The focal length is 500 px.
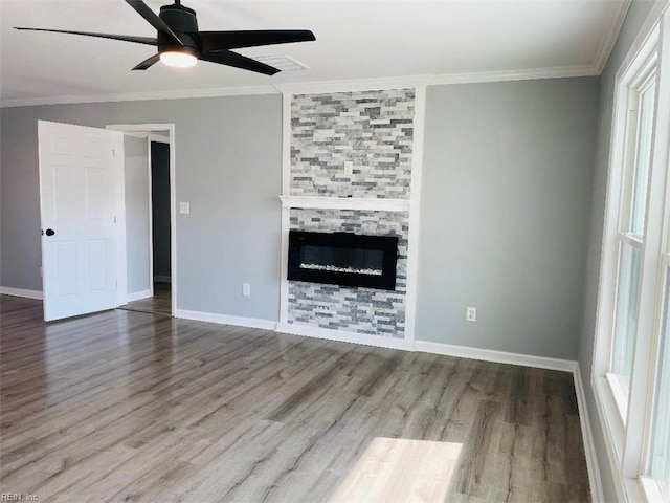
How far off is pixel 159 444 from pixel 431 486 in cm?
143

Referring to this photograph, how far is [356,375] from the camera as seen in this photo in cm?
382

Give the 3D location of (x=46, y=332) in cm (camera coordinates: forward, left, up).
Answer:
(471, 270, -76)

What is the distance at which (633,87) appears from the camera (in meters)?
2.58

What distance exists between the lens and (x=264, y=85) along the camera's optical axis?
4.71m

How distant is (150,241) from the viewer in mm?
6301

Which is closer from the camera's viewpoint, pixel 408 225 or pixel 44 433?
pixel 44 433

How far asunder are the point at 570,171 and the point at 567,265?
730mm

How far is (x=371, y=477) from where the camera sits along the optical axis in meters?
2.43

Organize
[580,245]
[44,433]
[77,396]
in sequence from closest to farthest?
[44,433], [77,396], [580,245]

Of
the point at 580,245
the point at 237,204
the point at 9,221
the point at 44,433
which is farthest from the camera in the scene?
the point at 9,221

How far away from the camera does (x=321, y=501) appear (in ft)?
7.29

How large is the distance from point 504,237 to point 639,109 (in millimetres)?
1641

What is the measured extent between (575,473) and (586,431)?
396 mm

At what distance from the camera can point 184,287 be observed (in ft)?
17.6

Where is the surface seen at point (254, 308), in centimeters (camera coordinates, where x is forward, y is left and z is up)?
(508, 81, -58)

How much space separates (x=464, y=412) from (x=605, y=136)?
76.7 inches

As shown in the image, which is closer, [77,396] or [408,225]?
[77,396]

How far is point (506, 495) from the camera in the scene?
230cm

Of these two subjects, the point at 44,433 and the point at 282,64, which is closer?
the point at 44,433

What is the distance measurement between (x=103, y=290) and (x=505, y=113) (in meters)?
4.56

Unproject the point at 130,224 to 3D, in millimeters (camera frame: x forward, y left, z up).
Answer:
(6035, 2456, 320)

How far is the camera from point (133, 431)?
2818 mm
